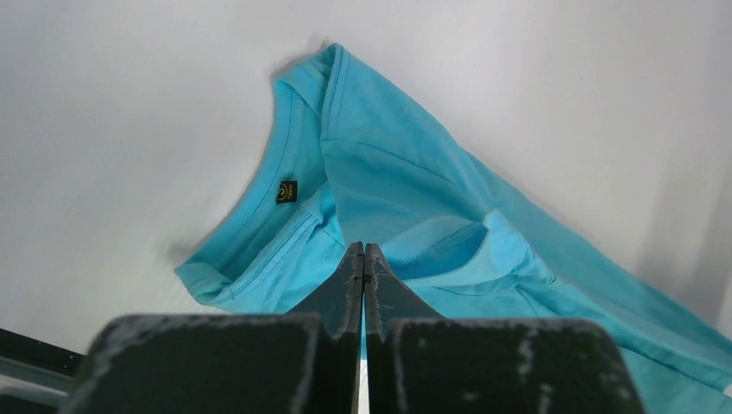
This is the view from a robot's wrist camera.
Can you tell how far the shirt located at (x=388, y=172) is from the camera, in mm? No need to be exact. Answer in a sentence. I'd say 287 mm.
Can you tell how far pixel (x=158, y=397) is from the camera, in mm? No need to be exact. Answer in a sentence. I'd say 31 mm.
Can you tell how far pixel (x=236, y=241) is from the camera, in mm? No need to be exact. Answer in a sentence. I'd say 263 mm.
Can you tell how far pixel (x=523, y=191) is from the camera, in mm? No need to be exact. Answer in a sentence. I'd say 355 mm.
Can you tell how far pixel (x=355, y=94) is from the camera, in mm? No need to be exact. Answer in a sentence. I'd say 282 mm.
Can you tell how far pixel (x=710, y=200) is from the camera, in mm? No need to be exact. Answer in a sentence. I'd say 453 mm.
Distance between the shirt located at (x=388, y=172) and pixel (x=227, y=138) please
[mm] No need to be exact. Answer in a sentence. I get 121 mm.
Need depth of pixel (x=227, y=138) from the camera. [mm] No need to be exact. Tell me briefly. Around 265 mm.
